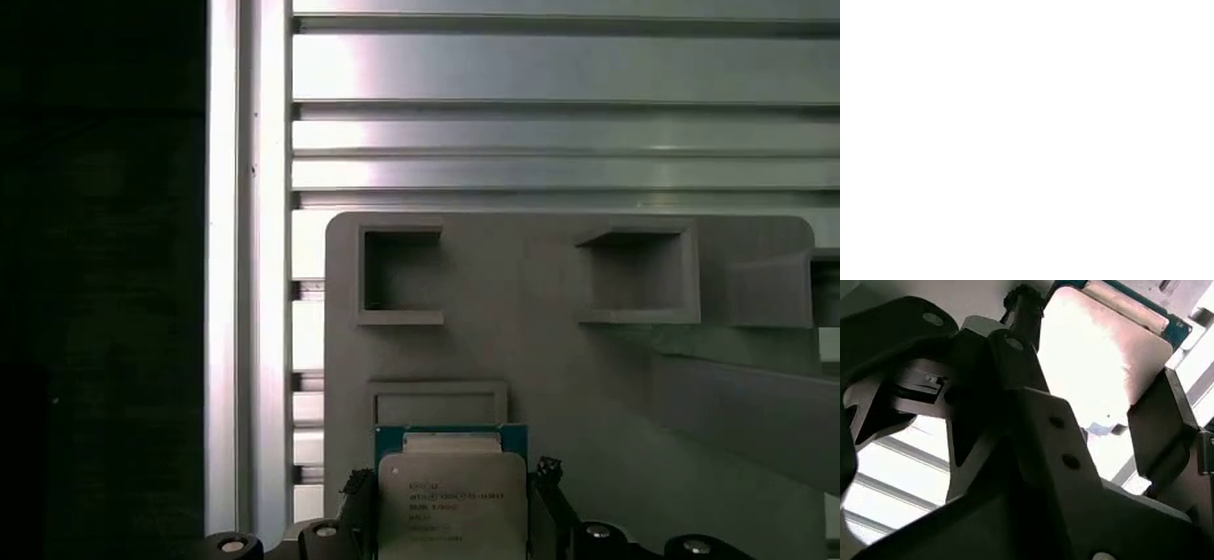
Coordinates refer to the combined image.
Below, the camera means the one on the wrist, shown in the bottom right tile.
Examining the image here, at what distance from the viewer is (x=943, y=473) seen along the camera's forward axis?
0.296 metres

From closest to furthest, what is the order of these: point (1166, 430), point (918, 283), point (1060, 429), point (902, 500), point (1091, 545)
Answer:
point (1091, 545) < point (1060, 429) < point (1166, 430) < point (918, 283) < point (902, 500)

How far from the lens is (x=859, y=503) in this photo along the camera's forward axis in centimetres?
32.0

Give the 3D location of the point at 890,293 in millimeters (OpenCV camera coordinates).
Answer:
(-65, -61, 216)

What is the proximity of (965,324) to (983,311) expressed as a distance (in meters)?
0.097

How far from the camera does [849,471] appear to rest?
0.070 meters

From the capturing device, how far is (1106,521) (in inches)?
2.93

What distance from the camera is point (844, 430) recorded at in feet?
0.245

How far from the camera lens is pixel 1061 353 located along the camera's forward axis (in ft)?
0.468

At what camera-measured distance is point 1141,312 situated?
13.6 cm

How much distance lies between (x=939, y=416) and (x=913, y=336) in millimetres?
21

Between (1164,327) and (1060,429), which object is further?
(1164,327)

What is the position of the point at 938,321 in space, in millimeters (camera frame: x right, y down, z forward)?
(-21, -24, 109)

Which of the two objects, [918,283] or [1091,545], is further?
[918,283]

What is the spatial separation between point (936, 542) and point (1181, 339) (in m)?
0.104

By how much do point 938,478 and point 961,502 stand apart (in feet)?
0.741

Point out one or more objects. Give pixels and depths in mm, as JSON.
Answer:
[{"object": "cpu", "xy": [1097, 350], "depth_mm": 141}]

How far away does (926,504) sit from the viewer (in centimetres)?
31.7
